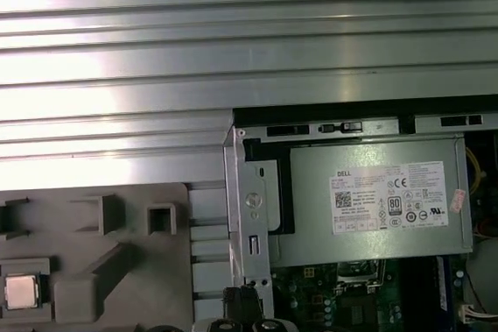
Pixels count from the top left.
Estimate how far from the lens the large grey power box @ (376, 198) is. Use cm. approx. 22.5cm
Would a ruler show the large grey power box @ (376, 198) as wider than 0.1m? no
